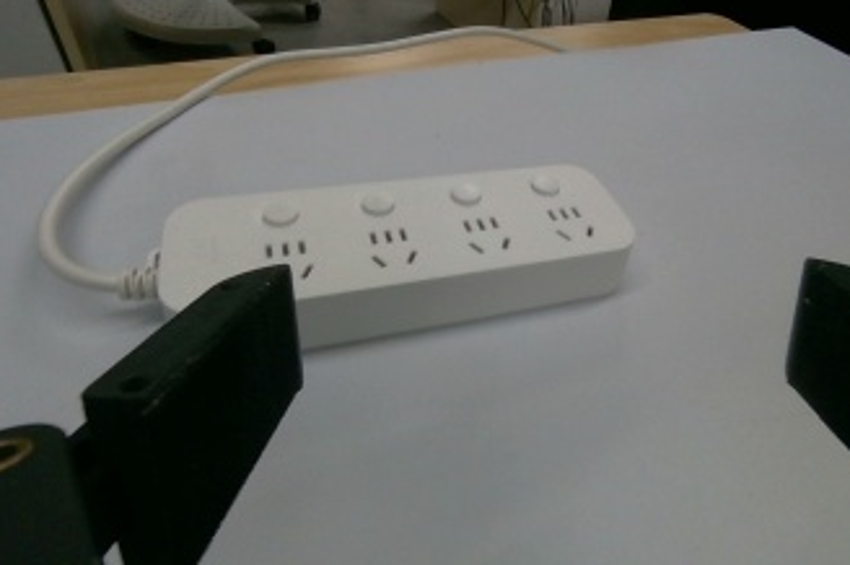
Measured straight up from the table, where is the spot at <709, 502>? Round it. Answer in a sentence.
Its height is 0 in.
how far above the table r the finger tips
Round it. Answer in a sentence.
The tips are 4 in up.
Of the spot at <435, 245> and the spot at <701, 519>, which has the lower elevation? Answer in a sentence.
The spot at <701, 519> is lower.
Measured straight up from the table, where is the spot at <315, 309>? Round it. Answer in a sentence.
It's 1 in up.
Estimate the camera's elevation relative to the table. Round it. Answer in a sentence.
It's 8 in up.
